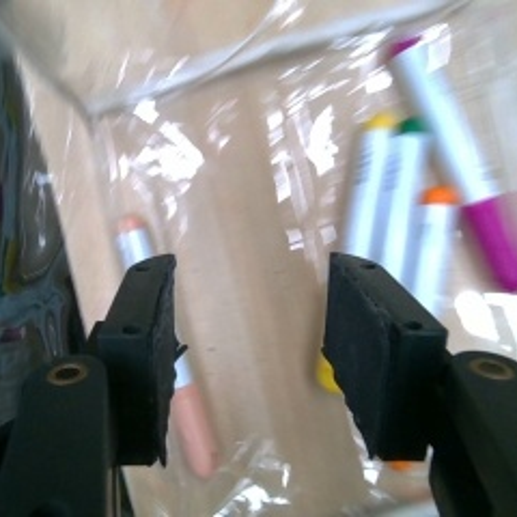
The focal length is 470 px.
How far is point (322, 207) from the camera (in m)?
0.239
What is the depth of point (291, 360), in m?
0.238
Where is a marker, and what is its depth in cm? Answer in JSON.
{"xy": [423, 87], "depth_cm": 22.8}
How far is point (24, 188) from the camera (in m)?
0.277
